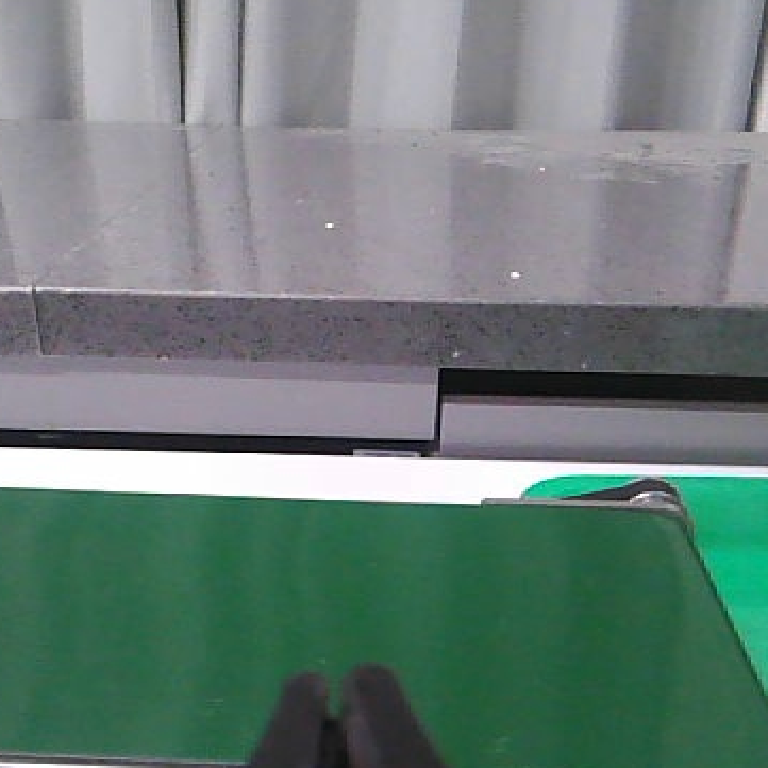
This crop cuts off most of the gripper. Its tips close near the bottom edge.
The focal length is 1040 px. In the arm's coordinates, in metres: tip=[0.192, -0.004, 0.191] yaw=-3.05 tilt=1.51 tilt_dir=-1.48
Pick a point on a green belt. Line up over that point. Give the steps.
Green belt: pixel (175, 620)
Where the gripper would land: below the picture
Offset right in the picture ~ -0.058 m
Offset up in the picture ~ 0.194 m
Picture right, in the arm's axes = (cos(yaw), sin(yaw)) = (cos(-3.05), sin(-3.05)) = (-0.996, -0.091)
Picture up, in the arm's axes = (-sin(yaw), cos(yaw)) = (0.091, -0.996)
Move = offset right * picture right + offset up * picture up = -0.058 * (-0.996, -0.091) + 0.194 * (0.091, -0.996) = (0.075, -0.188) m
Goal = tip + move = (0.192, -0.004) + (0.075, -0.188) = (0.267, -0.192) m
Distance to move = sqrt(0.075**2 + (-0.188)**2) = 0.202 m
Lined up before the move (within 0.02 m)? 0.202 >= 0.02, so no
